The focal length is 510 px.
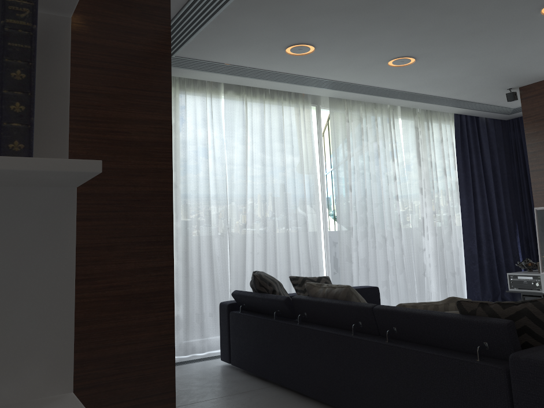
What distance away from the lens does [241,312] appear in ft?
13.4

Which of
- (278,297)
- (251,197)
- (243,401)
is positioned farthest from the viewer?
(251,197)

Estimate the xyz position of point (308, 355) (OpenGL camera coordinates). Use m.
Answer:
(0.23, -0.92, -3.24)

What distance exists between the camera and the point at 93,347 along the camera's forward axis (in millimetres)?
2681

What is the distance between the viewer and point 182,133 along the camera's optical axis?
15.7 ft

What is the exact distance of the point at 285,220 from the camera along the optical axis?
5308mm

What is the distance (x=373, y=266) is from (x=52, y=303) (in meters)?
5.21

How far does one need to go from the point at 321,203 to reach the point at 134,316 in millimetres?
3238

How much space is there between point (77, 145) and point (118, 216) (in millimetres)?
436

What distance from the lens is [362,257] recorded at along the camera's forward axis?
578cm

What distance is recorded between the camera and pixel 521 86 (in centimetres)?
556

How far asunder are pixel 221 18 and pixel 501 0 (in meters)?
1.96

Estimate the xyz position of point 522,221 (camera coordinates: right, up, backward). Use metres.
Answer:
(3.48, -0.23, -7.12)

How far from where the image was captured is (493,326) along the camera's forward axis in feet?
7.17

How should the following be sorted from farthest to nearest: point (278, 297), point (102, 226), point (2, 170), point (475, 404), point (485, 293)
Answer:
point (485, 293), point (278, 297), point (102, 226), point (475, 404), point (2, 170)

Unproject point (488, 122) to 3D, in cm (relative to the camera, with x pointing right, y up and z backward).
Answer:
(307, 115, -712)

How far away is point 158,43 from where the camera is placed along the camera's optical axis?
9.78 ft

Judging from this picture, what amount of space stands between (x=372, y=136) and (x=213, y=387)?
3506mm

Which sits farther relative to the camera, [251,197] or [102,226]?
[251,197]

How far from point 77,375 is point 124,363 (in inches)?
9.1

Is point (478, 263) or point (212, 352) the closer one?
point (212, 352)

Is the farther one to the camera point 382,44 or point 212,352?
point 212,352

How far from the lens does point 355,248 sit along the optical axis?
18.8 ft
